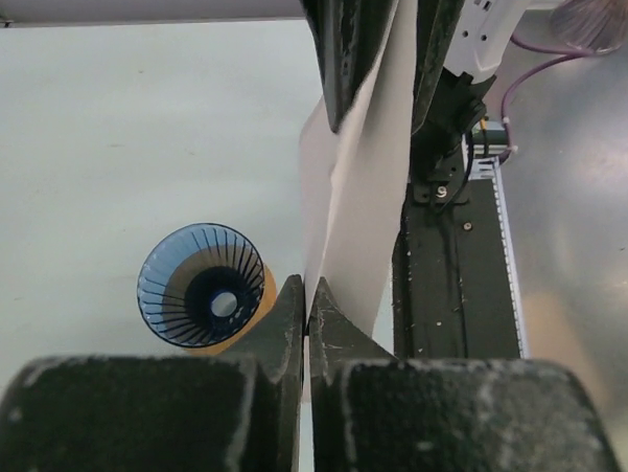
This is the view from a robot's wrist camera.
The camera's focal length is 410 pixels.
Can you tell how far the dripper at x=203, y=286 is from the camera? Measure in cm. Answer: 36.2 centimeters
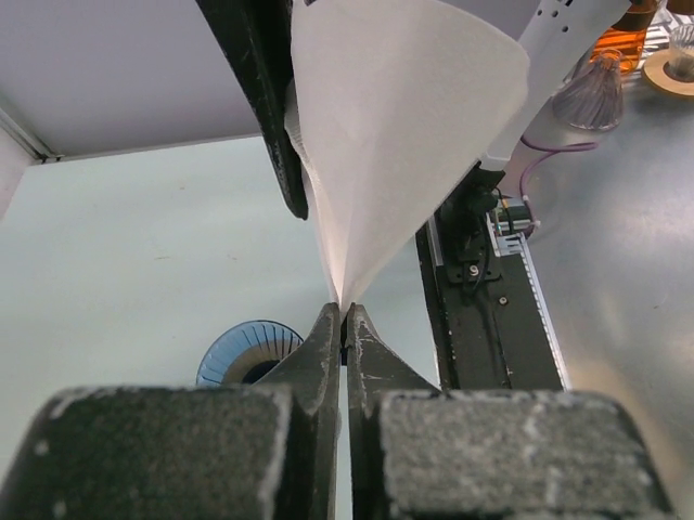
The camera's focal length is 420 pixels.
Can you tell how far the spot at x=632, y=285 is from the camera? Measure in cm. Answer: 54.9 centimeters
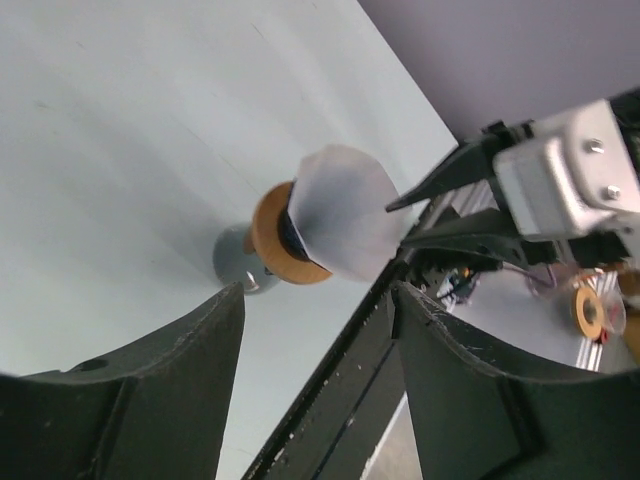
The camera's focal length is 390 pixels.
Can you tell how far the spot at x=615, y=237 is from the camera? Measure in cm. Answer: 15.2 centimeters
